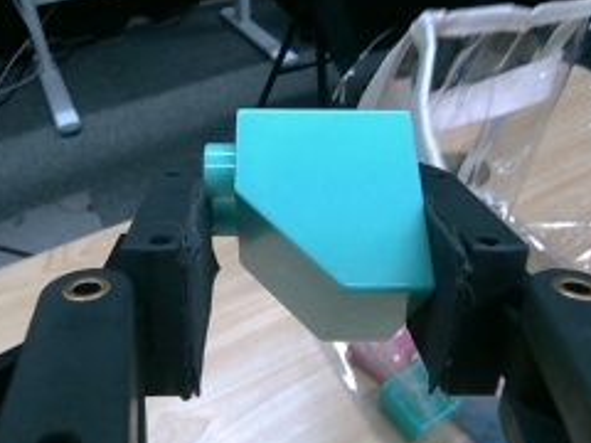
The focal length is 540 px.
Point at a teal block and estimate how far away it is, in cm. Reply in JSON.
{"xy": [336, 215], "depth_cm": 9.9}
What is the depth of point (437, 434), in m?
0.30
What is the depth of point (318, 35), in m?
1.11
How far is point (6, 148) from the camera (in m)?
1.57
